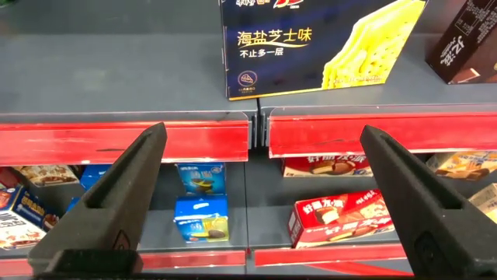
In photo terms, if a rope tied to the dark box located at (461, 59) is pulled leftwards, does the dark box located at (461, 59) move toward the centre or away from the centre?
=> toward the centre
In photo terms, if a rope tied to the dark box located at (461, 59) is pulled leftwards, does the dark box located at (461, 59) move toward the centre or away from the centre?
=> toward the centre
